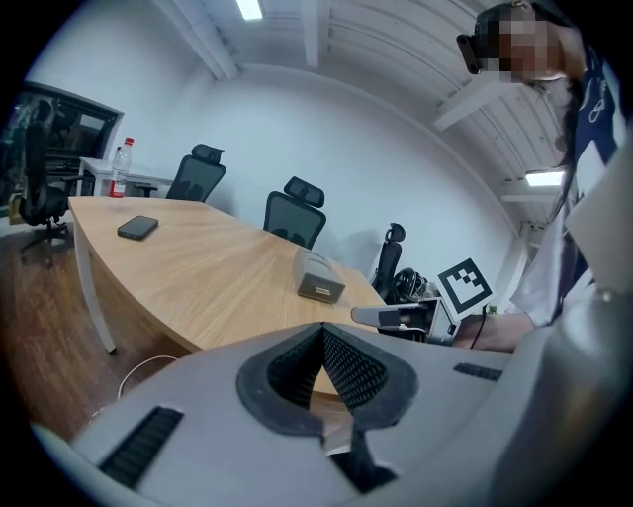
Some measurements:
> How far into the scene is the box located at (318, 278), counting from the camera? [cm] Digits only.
36.4
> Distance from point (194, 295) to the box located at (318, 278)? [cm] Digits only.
26.5
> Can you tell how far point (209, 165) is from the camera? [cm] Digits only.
109.1
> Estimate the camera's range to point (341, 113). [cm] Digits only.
136.1
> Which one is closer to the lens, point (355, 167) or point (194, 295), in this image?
point (194, 295)
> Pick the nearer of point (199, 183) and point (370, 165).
point (199, 183)
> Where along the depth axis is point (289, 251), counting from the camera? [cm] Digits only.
71.1
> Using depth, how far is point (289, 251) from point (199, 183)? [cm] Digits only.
119.8
